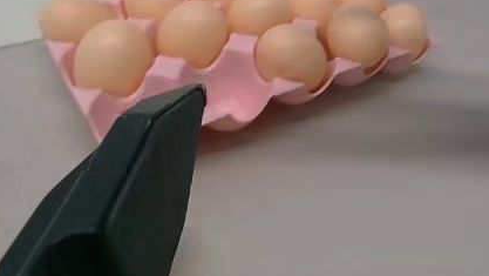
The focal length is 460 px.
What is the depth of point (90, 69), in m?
0.23
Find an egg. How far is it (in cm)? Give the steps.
Pixel: (115, 52)
Edge pixels: (77, 47), (150, 64)
Apparent span = √((150 - 77)² + (64 - 47)²) = 75 px
True span ≈ 3.7 cm
Distance = focal length × true span / apparent span = 460 × 3.7 / 75 = 22.7 cm
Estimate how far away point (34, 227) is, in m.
0.06
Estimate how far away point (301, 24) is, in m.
0.30
